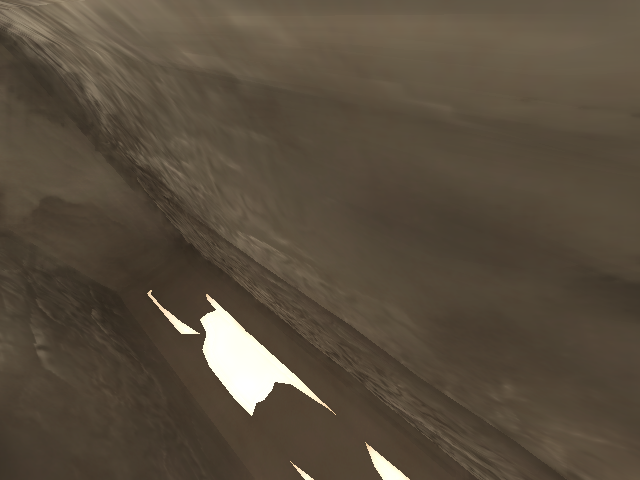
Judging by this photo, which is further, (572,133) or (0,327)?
(0,327)

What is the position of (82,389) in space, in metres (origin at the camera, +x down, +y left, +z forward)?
(0.212, 0.337, 0.318)

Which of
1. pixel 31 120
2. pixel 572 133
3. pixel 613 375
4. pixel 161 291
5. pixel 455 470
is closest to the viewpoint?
pixel 572 133

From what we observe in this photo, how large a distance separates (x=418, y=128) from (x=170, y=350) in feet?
2.52

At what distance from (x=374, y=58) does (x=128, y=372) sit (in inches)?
25.09

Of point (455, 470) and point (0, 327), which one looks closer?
point (0, 327)

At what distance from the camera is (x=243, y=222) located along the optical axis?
28.8 cm

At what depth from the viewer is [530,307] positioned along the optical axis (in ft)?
0.35

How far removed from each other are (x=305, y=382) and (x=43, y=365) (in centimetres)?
45.5

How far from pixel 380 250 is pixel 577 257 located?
0.09 m

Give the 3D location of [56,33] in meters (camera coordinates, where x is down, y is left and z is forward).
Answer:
(-0.182, 0.233, 0.198)

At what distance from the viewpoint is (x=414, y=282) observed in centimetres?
15.0

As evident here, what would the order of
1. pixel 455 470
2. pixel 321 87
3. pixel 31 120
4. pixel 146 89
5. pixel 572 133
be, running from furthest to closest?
pixel 31 120
pixel 455 470
pixel 146 89
pixel 321 87
pixel 572 133

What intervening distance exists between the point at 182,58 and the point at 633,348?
24.4cm

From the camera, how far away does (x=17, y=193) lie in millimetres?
489

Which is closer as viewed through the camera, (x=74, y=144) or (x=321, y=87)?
(x=321, y=87)

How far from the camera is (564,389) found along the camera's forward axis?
0.13 m

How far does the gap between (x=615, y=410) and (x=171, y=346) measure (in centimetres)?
78.0

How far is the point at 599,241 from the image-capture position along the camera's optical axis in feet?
0.23

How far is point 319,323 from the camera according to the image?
1.217ft

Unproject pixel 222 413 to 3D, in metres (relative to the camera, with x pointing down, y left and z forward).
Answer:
(0.398, 0.223, 0.514)

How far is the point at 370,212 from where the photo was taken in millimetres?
133

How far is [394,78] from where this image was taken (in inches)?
2.37
